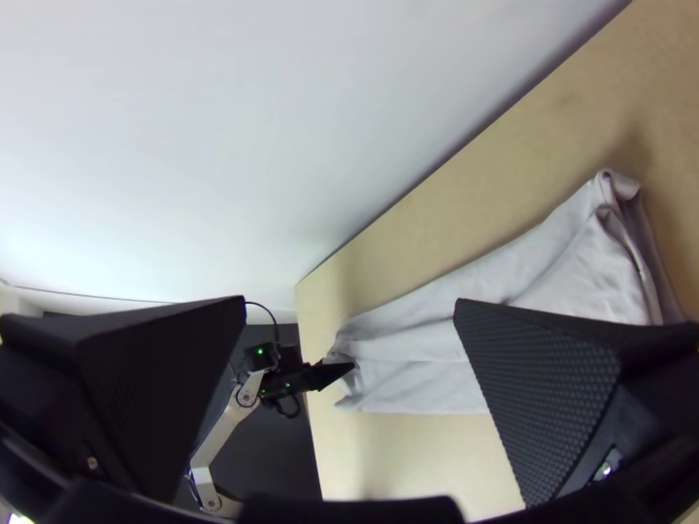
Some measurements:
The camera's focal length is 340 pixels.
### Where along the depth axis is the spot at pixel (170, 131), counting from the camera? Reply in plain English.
The image puts the spot at pixel (170, 131) at a depth of 34.3 cm.

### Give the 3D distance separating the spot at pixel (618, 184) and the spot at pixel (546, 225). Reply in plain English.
Measured point to point, the spot at pixel (618, 184) and the spot at pixel (546, 225) are 9.3 cm apart.

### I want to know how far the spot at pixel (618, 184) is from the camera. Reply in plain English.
The spot at pixel (618, 184) appears at a camera distance of 21.1 cm.

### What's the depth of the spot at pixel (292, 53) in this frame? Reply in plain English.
The spot at pixel (292, 53) has a depth from the camera of 27.2 cm.

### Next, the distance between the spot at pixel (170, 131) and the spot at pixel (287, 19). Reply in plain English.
Going straight from the spot at pixel (170, 131) to the spot at pixel (287, 19) covers 20.6 cm.

